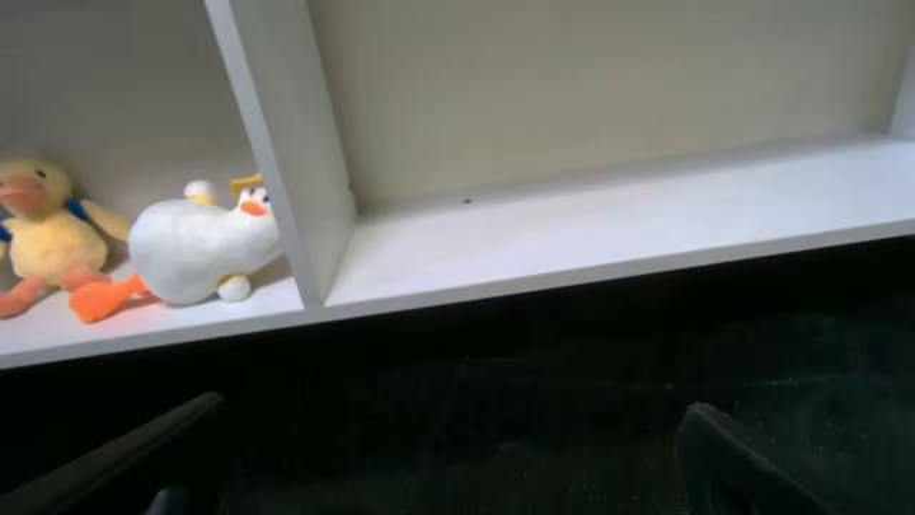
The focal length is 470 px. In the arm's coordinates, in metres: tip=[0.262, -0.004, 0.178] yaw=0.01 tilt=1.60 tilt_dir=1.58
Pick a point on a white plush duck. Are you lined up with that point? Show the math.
White plush duck: at (200, 246)
Going straight down, the gripper lands: below the image
Offset right in the image ≈ -0.196 m
Offset up in the image ≈ 0.225 m
Image right, in the arm's axes = (cos(yaw), sin(yaw)) = (cos(0.01), sin(0.01)) = (1.000, 0.010)
Image up, in the arm's axes = (-sin(yaw), cos(yaw)) = (-0.010, 1.000)
Move = offset right * image right + offset up * image up = -0.196 * (1.000, 0.010) + 0.225 * (-0.010, 1.000) = (-0.198, 0.223) m
Goal = tip + move = (0.262, -0.004) + (-0.198, 0.223) = (0.064, 0.219) m
Length of the move = sqrt((-0.198)^2 + 0.223^2) = 0.298 m
Lined up (within 0.02 m)? 0.298 >= 0.02, so no
